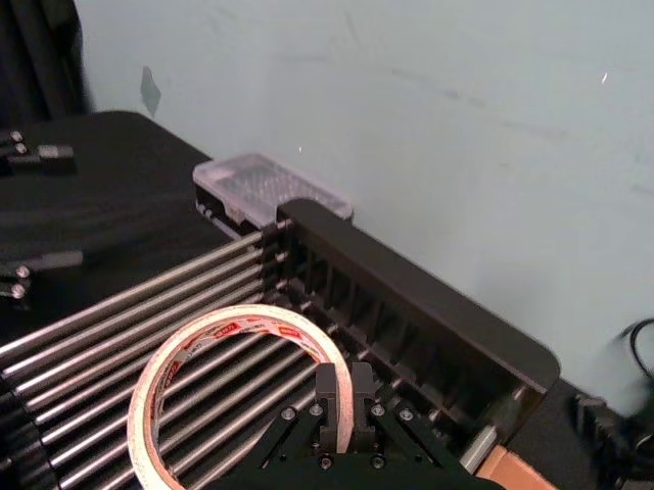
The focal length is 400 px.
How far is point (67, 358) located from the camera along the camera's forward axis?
23.8 cm

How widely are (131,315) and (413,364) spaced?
18.7cm

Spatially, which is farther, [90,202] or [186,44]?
[186,44]

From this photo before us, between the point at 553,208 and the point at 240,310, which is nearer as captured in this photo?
the point at 240,310

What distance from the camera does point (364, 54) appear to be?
32.6cm

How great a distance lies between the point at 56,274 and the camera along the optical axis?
8.21 inches

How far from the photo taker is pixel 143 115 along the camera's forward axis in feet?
2.189

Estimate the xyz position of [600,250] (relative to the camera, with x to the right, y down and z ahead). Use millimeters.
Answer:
(174, 0, 256)

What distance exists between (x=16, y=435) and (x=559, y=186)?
36.0 centimetres

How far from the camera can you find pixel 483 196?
30.0cm

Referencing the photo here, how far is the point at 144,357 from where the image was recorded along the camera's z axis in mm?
279

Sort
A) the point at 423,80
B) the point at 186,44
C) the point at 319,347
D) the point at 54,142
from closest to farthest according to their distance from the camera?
the point at 319,347, the point at 423,80, the point at 186,44, the point at 54,142

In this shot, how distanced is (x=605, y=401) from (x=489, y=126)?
20.1cm

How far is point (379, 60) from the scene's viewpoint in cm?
31.8

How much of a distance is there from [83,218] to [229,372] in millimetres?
271

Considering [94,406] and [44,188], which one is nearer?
[94,406]

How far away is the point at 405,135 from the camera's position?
0.328m

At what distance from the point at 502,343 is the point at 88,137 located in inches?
24.22

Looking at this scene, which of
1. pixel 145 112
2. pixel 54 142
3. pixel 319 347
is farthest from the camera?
pixel 145 112

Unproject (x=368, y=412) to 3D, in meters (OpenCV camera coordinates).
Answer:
(0.015, 0.063, 0.157)

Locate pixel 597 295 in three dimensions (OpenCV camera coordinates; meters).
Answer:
(0.180, 0.030, 0.269)

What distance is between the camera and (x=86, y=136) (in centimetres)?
58.5

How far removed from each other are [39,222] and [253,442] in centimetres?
34.1
